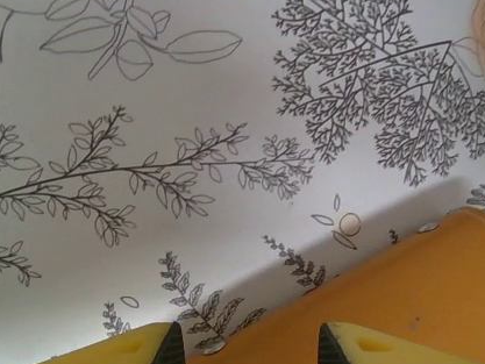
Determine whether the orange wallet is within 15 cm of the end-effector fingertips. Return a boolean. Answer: True
